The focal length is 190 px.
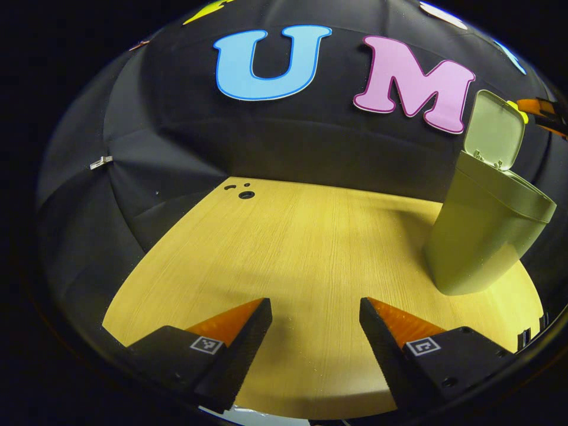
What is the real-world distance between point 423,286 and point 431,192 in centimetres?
40.6

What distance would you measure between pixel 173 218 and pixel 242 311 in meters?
0.73

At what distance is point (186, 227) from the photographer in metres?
0.47

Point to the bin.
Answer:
[484,236]

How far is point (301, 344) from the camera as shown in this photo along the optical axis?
0.22 metres

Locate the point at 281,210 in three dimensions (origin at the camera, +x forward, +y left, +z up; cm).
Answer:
(54.1, 0.6, 0.9)

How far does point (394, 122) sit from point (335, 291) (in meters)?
0.51

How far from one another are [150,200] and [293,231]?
60.5 cm

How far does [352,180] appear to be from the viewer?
1.930ft

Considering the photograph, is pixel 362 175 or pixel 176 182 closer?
pixel 362 175

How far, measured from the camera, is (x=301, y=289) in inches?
12.26

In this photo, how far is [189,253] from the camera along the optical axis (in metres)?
0.39

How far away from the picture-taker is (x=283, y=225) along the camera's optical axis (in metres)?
0.48

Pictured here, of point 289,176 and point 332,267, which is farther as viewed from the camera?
point 289,176

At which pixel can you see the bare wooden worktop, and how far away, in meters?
(300, 248), 0.408 meters

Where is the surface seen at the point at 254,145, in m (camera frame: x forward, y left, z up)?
(0.571, 0.100, 0.244)

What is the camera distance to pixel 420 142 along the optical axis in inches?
16.42

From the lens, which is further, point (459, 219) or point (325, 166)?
point (325, 166)

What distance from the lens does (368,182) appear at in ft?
1.91
